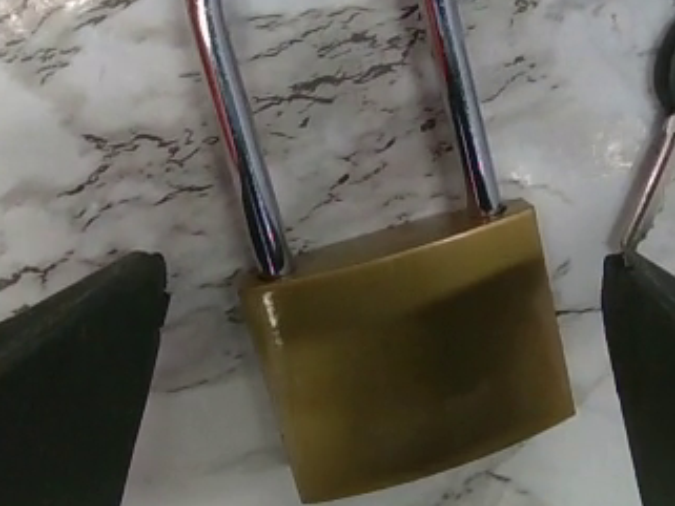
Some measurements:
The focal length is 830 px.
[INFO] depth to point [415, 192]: 16 centimeters
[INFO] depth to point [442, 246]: 15 centimeters
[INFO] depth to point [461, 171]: 16 centimeters
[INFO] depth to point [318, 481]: 16 centimeters
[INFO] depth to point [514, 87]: 16 centimeters
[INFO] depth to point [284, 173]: 16 centimeters
